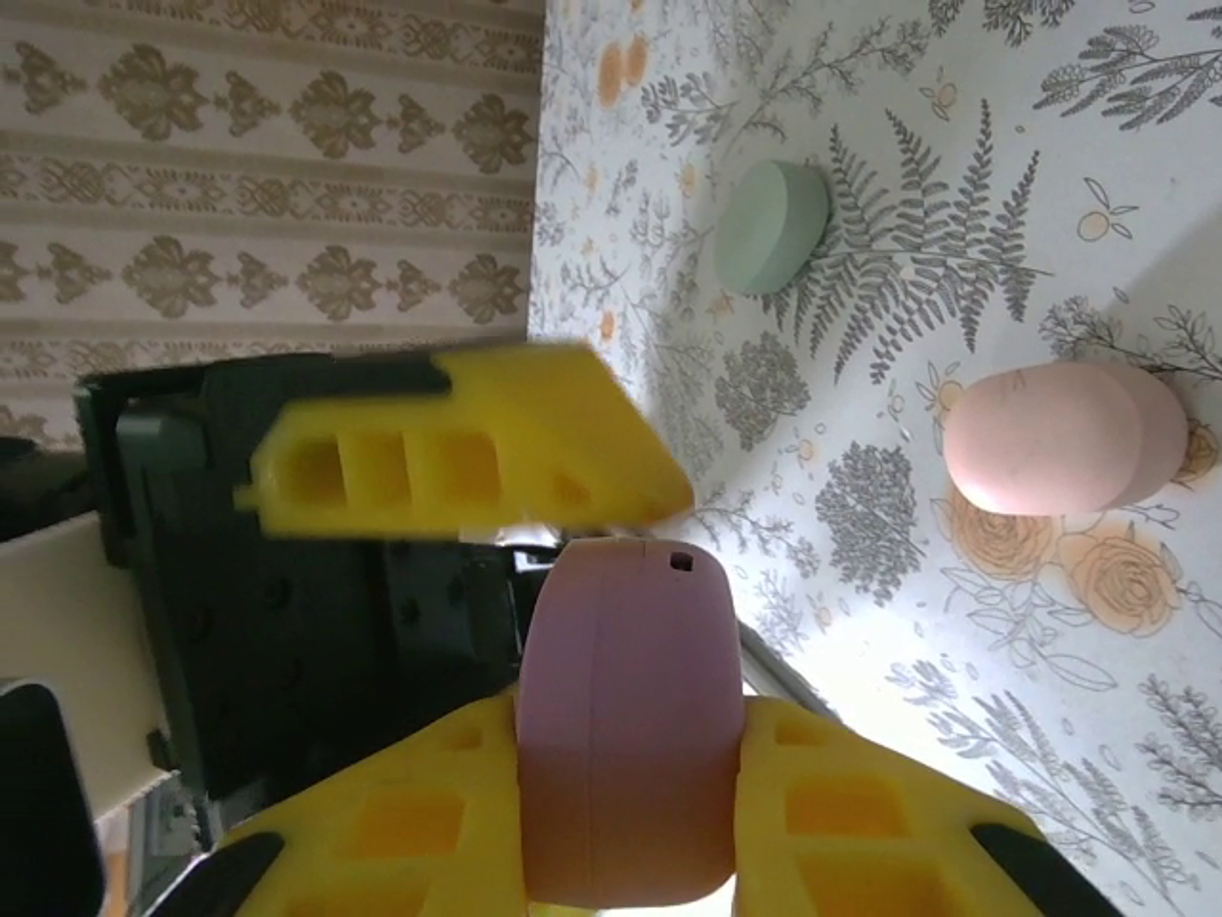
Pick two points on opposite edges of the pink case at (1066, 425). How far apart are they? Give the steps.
Actual size ≈ 4.0 cm
Endpoints: (1066, 362), (1066, 514)
Size in the image = 514 - 362 = 152 px
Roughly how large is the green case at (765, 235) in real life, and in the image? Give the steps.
Actual size ≈ 5.8 cm
Endpoints: (735, 292), (804, 165)
Size in the image = √((804 - 735)² + (292 - 165)²) = 145 px
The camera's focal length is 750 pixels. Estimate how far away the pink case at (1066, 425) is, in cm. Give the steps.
Depth = focal length × actual size / size in the image = 750 × 4.0 / 152 = 19.7 cm
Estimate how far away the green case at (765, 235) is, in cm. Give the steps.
Depth = focal length × actual size / size in the image = 750 × 5.8 / 145 = 30.0 cm
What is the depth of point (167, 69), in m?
0.576
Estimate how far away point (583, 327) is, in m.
0.555
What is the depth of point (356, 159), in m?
0.651
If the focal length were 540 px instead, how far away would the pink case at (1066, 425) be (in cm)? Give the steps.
Depth = focal length × actual size / size in the image = 540 × 4.0 / 152 = 14.2 cm
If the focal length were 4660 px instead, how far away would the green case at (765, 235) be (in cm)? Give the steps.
Depth = focal length × actual size / size in the image = 4660 × 5.8 / 145 = 186.4 cm
